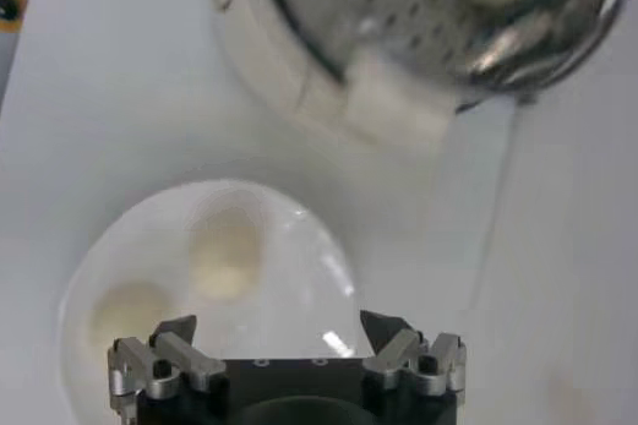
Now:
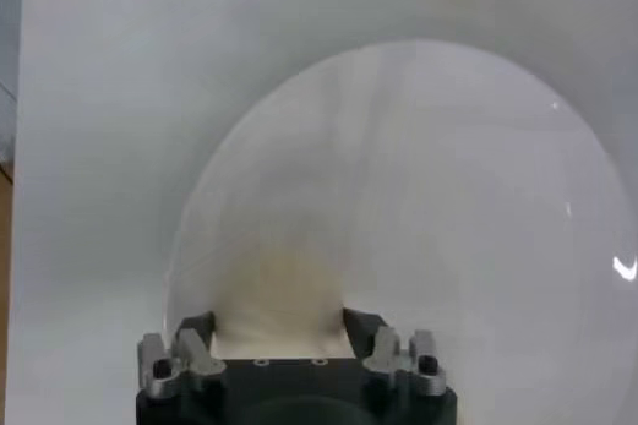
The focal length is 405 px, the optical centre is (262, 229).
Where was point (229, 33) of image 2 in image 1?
[132, 152]
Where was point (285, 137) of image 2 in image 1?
[154, 223]
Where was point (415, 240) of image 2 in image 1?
[228, 293]
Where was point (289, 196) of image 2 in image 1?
[151, 257]
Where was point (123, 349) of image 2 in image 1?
[26, 337]
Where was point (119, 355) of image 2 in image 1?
[23, 340]
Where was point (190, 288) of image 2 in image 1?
[78, 305]
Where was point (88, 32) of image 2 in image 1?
[40, 137]
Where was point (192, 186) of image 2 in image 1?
[91, 241]
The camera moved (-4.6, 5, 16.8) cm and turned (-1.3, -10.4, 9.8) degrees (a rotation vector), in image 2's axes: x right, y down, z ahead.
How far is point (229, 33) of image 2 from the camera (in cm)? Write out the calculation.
In image 1: (132, 152)
Lens distortion: small
Corrected for the turn = (132, 152) rotated by (1.3, 10.4, -9.8) degrees = (197, 162)
Disparity in y = 162 - 33 = 129 px
Pixels from centre = 162 - 229 = -67 px
Depth = (focal length * move down - pixels from centre * move ahead) / disparity = (405 * 5 - (-67) * 16.8) / 129 = (2025 - (-1125.6)) / 129 = 3150.6 / 129 = 24.4 cm
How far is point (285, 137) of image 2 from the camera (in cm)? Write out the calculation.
In image 1: (154, 223)
Lens distortion: small
Corrected for the turn = (154, 223) rotated by (1.3, 10.4, -9.8) degrees = (229, 226)
Disparity in y = 226 - 137 = 89 px
Pixels from centre = 226 - 229 = -3 px
Depth = (focal length * move down - pixels from centre * move ahead) / disparity = (405 * 5 - (-3) * 16.8) / 89 = (2025 - (-50.4)) / 89 = 2075.4 / 89 = 23.3 cm
